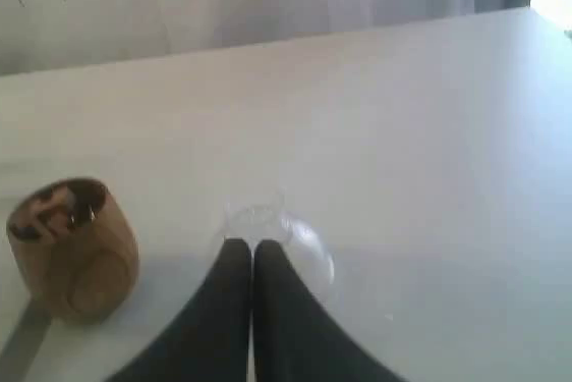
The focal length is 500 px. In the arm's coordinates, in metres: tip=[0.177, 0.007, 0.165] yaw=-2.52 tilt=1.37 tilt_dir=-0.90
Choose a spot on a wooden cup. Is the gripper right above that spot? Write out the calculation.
Wooden cup: at (74, 247)
Spot straight below the gripper: below the picture
Gap right in the picture ~ -0.120 m
Gap up in the picture ~ 0.139 m
Picture right, in the arm's axes = (cos(yaw), sin(yaw)) = (cos(-2.52), sin(-2.52)) = (-0.813, -0.582)
Picture up, in the arm's axes = (-sin(yaw), cos(yaw)) = (0.582, -0.813)
Move = gap right * picture right + gap up * picture up = -0.120 * (-0.813, -0.582) + 0.139 * (0.582, -0.813) = (0.178, -0.043) m
Goal = tip + move = (0.177, 0.007) + (0.178, -0.043) = (0.355, -0.036) m
Length of the move = sqrt(0.178**2 + (-0.043)**2) = 0.183 m
Lined up (within 0.02 m)? 0.183 >= 0.02, so no
